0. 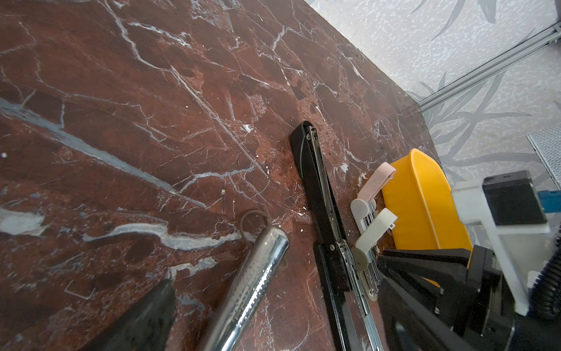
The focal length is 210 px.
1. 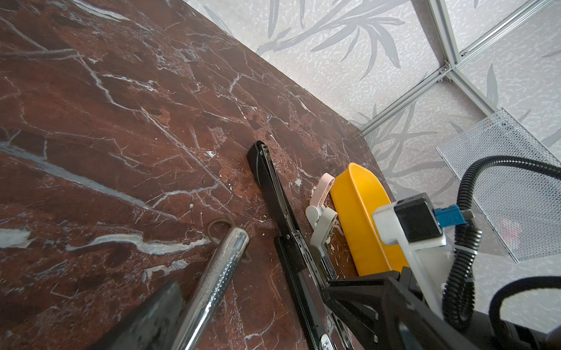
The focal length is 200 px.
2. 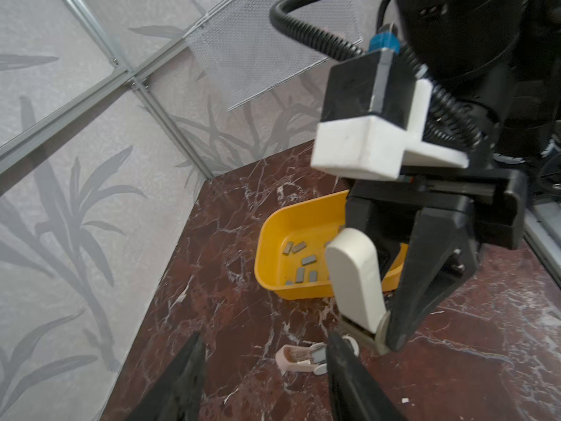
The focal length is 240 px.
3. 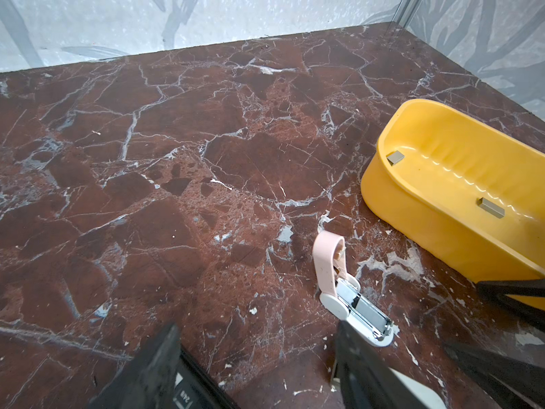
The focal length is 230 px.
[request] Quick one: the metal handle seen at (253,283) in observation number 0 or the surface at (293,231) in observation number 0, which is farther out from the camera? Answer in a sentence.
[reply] As for the surface at (293,231) in observation number 0 and the metal handle seen at (253,283) in observation number 0, the farther away is the surface at (293,231) in observation number 0.
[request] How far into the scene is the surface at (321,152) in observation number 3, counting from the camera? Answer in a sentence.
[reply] The surface at (321,152) in observation number 3 sits 0.317 metres from the camera.
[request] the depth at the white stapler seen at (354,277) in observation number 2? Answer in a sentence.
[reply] The white stapler seen at (354,277) in observation number 2 has a depth from the camera of 0.125 metres.
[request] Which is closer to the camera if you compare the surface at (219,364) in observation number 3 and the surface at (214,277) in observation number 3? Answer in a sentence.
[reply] Looking at the surface at (219,364) in observation number 3 and the surface at (214,277) in observation number 3, the camera sits closer to the surface at (219,364) in observation number 3.
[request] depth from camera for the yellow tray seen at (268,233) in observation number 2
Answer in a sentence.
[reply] From the lens, the yellow tray seen at (268,233) in observation number 2 is about 0.464 metres away.
